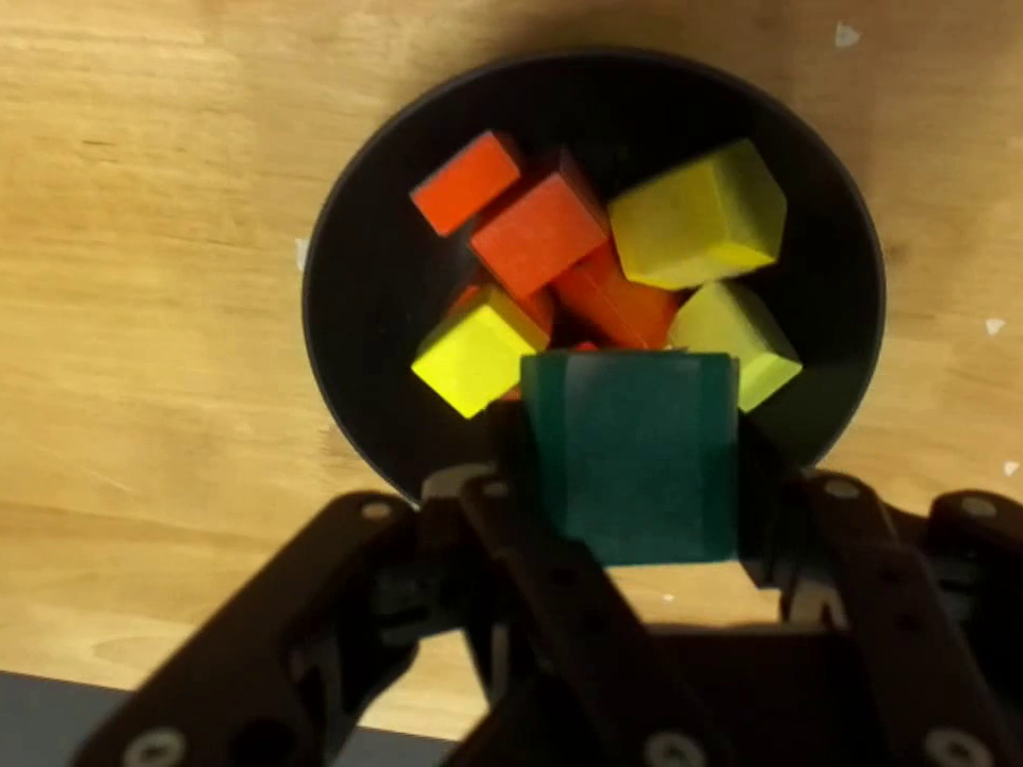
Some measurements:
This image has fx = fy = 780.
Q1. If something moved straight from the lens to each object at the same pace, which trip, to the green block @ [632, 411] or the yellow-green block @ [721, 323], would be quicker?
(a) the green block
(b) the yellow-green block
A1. (a) the green block

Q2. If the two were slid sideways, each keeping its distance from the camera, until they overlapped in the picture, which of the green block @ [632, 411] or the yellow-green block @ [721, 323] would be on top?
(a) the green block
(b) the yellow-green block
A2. (a) the green block

